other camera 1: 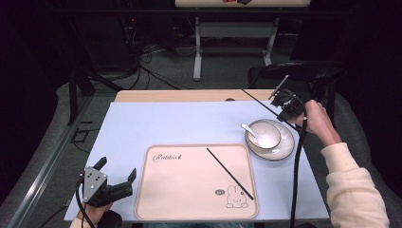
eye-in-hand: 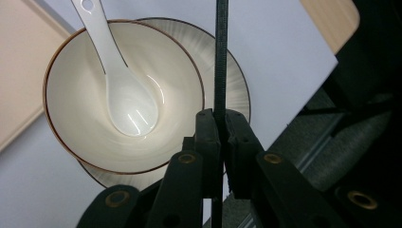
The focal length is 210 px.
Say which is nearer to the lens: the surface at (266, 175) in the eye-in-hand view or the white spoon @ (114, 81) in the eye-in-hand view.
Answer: surface at (266, 175) in the eye-in-hand view
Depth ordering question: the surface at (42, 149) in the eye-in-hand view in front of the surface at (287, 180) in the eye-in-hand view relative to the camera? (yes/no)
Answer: No
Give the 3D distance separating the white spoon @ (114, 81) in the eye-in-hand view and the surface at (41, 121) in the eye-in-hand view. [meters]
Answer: 0.096
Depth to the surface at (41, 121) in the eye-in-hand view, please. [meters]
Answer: 0.202
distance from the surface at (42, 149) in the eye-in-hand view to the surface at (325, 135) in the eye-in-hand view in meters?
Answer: 1.250
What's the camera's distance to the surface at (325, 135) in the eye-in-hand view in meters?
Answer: 1.123
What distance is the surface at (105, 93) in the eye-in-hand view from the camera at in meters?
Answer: 0.196
